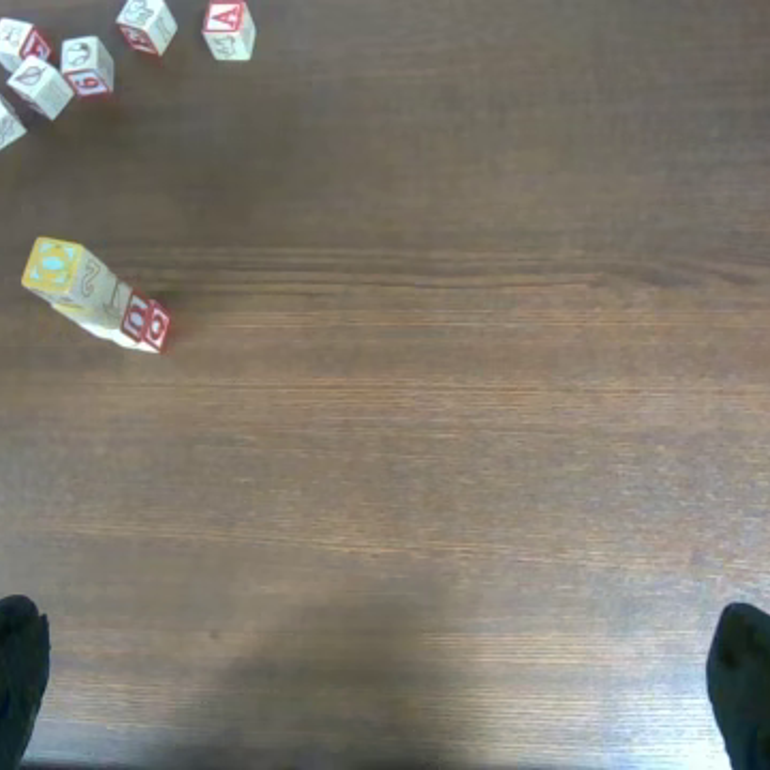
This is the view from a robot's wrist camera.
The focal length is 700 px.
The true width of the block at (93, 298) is 1.5 inches.
